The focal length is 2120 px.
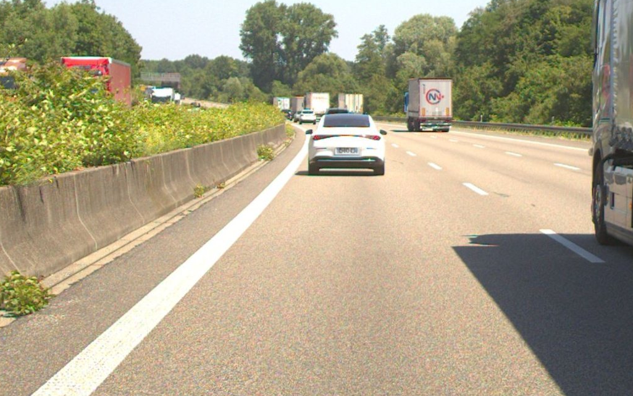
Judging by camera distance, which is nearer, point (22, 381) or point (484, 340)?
point (22, 381)

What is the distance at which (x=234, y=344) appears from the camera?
1360 centimetres

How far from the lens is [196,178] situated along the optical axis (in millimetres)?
35211

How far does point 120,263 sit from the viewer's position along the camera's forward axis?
67.6 feet

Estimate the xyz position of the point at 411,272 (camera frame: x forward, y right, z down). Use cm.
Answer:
(1958, 88, 68)

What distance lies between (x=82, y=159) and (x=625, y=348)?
10364 millimetres

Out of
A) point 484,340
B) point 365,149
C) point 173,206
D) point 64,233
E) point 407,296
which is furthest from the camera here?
point 365,149

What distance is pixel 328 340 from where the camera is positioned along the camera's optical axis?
45.2 feet

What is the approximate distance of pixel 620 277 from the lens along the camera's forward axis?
19.1 m

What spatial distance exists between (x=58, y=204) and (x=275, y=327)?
5794 millimetres

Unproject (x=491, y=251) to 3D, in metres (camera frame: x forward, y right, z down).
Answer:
(22.61, 1.88, 0.56)

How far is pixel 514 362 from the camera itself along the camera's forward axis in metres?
12.6

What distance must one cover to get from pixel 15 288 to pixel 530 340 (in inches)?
162

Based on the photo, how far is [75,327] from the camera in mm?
14510

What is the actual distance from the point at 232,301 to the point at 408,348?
332 centimetres

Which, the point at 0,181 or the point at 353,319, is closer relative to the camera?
the point at 353,319

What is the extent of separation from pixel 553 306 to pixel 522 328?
1.63 metres

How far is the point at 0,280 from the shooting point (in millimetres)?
15787

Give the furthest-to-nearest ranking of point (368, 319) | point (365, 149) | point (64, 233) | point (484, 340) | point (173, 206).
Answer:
point (365, 149) → point (173, 206) → point (64, 233) → point (368, 319) → point (484, 340)

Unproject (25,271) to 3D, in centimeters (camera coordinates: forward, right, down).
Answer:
(1734, -237, 59)

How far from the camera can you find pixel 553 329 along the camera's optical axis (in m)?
14.6

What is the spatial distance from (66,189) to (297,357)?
320 inches

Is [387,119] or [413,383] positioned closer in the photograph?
[413,383]
